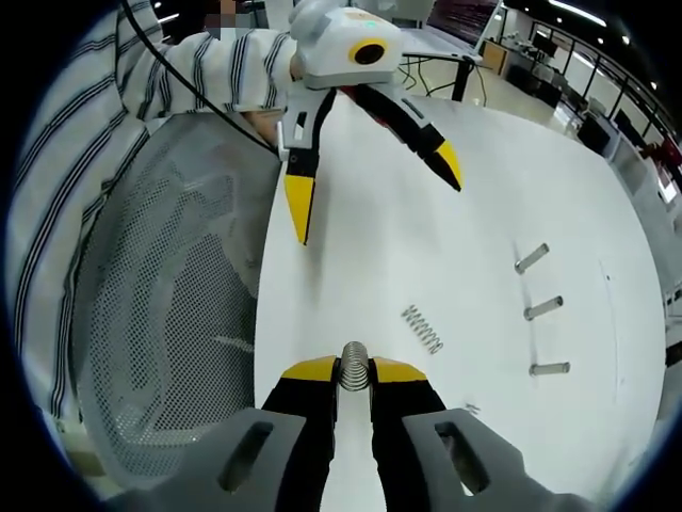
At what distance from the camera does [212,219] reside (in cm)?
23.6

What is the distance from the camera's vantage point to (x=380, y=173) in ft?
0.982

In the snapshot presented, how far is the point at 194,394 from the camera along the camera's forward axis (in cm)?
15.2

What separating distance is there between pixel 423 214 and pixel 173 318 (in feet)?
0.992

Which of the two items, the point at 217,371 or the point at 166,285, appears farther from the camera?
the point at 217,371

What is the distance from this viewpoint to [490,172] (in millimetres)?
301

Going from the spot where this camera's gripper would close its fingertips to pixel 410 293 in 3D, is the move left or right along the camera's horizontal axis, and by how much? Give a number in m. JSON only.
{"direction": "right", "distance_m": 0.058}

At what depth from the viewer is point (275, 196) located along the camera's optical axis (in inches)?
11.43

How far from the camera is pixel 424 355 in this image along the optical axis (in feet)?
0.651

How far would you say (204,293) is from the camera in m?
0.204

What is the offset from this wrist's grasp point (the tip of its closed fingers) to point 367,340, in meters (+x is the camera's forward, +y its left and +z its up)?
(0.082, -0.012, -0.015)

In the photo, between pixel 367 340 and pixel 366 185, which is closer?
pixel 367 340

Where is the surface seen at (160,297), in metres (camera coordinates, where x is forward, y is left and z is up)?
(0.155, 0.179, -0.034)

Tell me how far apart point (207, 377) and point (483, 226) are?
367mm

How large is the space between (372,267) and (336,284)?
0.043m

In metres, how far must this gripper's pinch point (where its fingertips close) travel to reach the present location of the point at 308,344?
0.097

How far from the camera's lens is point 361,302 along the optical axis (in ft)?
0.737

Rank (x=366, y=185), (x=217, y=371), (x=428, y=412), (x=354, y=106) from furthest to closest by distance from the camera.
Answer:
1. (x=354, y=106)
2. (x=366, y=185)
3. (x=217, y=371)
4. (x=428, y=412)

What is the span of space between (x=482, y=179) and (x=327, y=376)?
346 mm

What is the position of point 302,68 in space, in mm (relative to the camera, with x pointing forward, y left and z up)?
(125, 37, 148)

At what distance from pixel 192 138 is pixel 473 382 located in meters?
0.424

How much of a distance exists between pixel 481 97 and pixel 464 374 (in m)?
3.114

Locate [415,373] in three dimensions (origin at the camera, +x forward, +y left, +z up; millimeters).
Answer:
(86, -28, -49)

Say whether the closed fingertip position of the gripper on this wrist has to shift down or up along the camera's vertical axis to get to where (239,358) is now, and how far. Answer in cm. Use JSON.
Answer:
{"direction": "down", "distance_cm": 4.9}

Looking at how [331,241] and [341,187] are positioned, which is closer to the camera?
[331,241]

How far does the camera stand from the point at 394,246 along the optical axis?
0.249m

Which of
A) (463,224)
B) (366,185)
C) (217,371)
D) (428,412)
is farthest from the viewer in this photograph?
(366,185)
